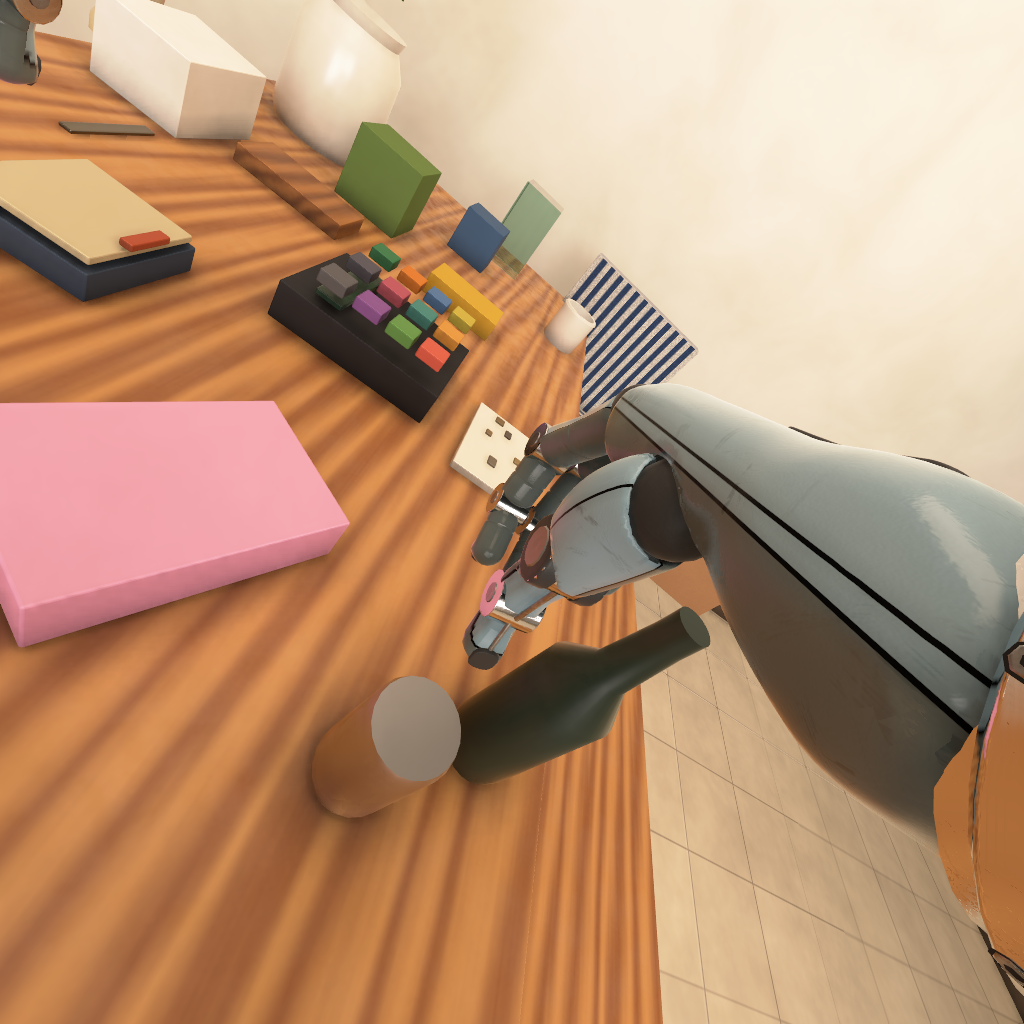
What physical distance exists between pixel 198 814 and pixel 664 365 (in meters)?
1.562

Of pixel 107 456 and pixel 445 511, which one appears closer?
pixel 107 456

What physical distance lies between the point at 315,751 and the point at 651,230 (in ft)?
5.963

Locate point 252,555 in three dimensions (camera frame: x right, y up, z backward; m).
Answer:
(-0.187, -0.031, -0.339)

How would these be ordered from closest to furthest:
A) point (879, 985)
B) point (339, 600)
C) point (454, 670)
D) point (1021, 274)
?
point (339, 600) < point (454, 670) < point (1021, 274) < point (879, 985)

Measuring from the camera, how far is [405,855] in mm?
323

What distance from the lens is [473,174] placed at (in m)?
1.590

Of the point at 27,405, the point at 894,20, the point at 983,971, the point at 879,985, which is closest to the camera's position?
the point at 27,405

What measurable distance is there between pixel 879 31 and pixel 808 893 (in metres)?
2.748

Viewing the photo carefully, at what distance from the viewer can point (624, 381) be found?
1581 millimetres

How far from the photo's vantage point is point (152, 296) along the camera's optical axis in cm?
47.6

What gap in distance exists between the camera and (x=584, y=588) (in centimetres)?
13.3

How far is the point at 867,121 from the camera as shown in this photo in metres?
1.365

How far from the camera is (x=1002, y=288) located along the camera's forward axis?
155.4 cm

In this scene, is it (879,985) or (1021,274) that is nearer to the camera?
(1021,274)

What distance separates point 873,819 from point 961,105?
2952 millimetres

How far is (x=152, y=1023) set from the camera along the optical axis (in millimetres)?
219

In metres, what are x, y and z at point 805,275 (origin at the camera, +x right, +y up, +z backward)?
(1.011, 0.814, -1.617)

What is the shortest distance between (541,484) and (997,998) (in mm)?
3626

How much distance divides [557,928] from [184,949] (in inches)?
21.89

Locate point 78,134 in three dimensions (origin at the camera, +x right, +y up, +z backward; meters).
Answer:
(-0.508, 0.443, -0.551)

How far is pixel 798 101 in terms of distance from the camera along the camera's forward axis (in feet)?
4.469

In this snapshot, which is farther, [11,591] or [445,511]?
[445,511]
